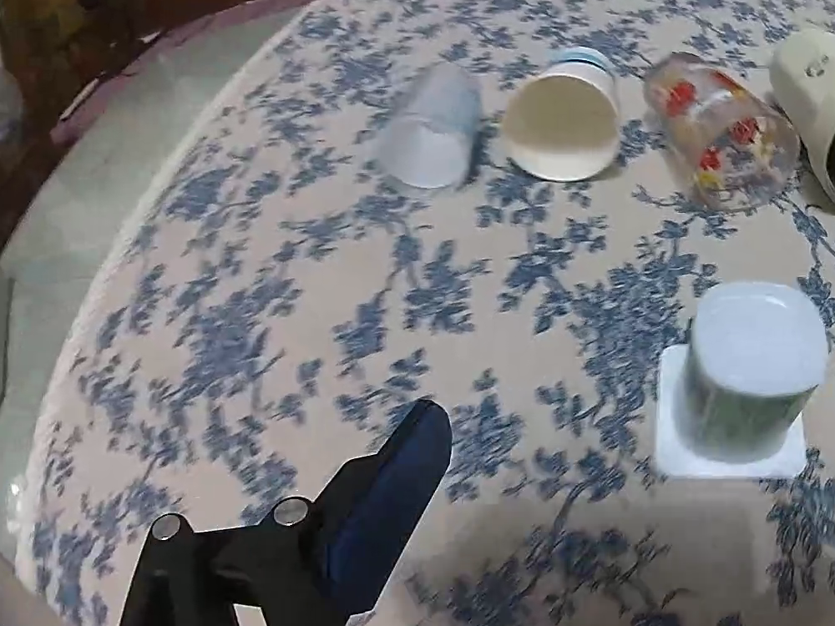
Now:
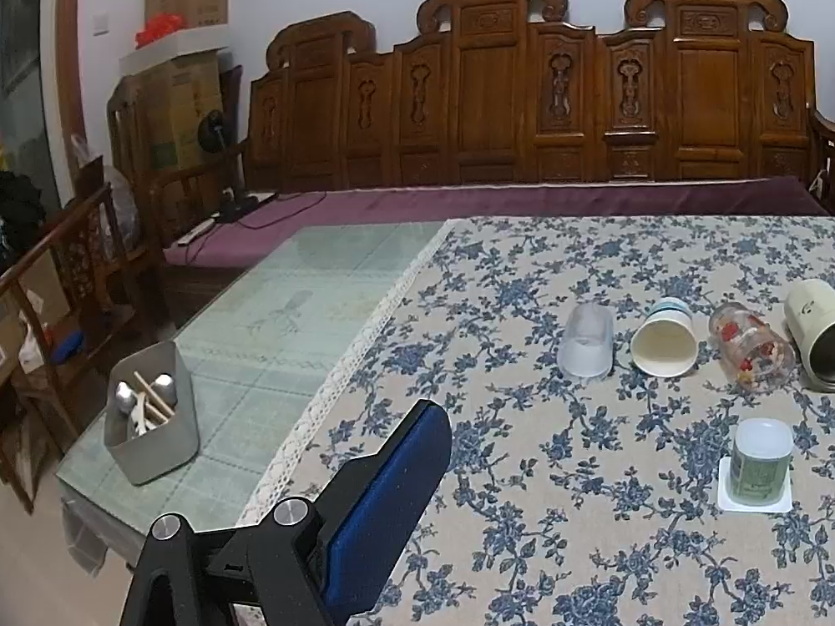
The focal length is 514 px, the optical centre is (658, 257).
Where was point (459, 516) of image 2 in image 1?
[211, 479]
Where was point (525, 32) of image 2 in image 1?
out of view
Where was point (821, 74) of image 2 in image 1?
out of view
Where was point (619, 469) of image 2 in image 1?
[465, 376]
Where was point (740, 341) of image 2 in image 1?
[698, 116]
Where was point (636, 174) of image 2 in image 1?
out of view
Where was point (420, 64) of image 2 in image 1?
out of view
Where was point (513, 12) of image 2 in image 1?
out of view
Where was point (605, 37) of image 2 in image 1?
out of view
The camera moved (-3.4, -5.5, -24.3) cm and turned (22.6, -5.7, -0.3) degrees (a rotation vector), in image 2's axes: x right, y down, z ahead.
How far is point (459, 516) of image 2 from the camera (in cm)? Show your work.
Same point in image 1: (211, 479)
Lens distortion: too large to triangulate
Depth ≈ 36.7 cm
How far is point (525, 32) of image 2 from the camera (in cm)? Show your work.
Same point in image 1: out of view, so can't triangulate
Depth ≈ 152.0 cm
